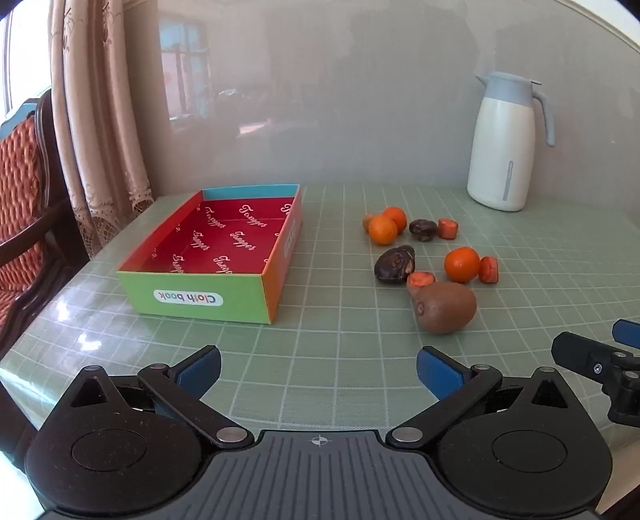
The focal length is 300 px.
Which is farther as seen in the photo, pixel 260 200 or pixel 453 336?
pixel 260 200

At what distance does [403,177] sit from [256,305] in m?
0.47

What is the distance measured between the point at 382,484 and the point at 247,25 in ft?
2.20

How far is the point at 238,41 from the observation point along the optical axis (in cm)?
44.4

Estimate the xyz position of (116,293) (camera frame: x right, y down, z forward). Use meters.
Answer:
(-0.265, 0.022, 0.324)

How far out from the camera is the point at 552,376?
0.07 metres

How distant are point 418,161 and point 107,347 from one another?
62.0 cm

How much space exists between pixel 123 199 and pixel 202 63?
36.0 cm

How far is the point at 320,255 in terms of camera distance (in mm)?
346

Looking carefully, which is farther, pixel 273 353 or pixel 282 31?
pixel 282 31

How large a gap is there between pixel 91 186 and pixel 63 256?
0.23m

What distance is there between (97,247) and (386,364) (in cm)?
69.6

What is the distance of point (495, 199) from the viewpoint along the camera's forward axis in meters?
0.44

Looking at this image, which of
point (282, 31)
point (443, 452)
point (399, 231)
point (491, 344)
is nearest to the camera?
point (443, 452)

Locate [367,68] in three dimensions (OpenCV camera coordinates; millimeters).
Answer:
(91, -397, 465)

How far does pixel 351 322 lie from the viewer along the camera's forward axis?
0.26m

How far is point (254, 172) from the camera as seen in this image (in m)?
0.62

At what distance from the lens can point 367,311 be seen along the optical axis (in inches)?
10.54

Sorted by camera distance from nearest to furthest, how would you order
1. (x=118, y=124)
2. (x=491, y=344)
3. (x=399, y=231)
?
(x=491, y=344) < (x=399, y=231) < (x=118, y=124)

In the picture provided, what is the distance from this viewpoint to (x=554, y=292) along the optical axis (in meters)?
0.25

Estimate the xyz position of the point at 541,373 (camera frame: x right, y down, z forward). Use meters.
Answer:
(0.076, 0.033, 0.077)

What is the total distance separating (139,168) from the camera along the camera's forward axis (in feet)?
1.86

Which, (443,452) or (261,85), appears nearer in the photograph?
(443,452)
